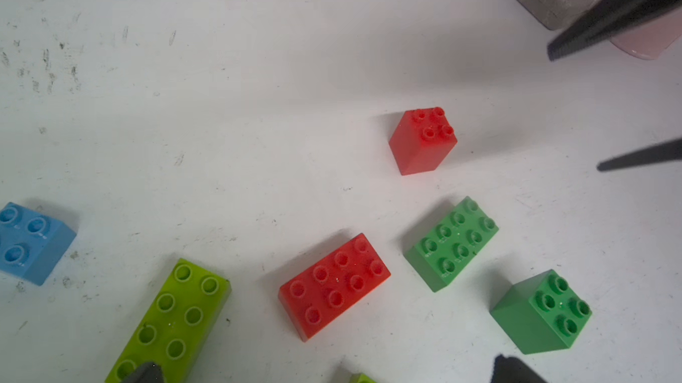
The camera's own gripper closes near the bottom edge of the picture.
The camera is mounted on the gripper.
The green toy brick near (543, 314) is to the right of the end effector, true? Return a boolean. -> true
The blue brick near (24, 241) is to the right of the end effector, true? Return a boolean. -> false
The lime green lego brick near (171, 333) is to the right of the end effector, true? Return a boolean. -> false
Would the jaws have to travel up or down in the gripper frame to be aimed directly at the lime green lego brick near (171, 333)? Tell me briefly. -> It's down.
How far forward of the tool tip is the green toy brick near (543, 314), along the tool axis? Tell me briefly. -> About 8.2 cm.
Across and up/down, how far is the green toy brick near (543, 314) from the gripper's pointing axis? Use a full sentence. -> The gripper should go 12.4 cm to the right and 6.4 cm down.
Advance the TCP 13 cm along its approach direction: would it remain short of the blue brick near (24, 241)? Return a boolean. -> false
